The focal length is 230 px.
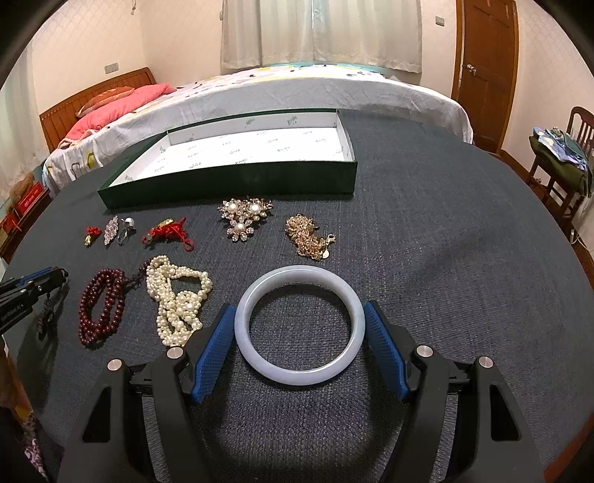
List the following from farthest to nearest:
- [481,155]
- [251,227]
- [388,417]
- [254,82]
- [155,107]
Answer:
[155,107] → [254,82] → [481,155] → [251,227] → [388,417]

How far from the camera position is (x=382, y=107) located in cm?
46.4

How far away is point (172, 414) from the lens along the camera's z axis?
44mm

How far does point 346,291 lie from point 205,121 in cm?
38.4

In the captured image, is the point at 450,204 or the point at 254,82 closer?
the point at 450,204

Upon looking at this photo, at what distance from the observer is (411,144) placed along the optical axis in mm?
312

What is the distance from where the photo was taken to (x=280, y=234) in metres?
0.176

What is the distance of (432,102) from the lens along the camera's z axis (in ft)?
1.402

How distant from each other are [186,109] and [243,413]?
719mm

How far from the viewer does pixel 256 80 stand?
0.524 meters

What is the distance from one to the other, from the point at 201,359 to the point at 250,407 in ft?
0.150

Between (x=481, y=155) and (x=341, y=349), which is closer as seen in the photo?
(x=341, y=349)

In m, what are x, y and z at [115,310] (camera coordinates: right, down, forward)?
(-0.139, 0.046, 0.126)

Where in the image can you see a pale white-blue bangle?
(299,366)

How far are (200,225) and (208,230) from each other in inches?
0.55

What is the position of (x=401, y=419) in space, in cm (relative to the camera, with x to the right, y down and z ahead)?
(5.1, 8.5, 8.2)

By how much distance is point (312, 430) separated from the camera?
0.084m

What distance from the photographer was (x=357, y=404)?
91mm
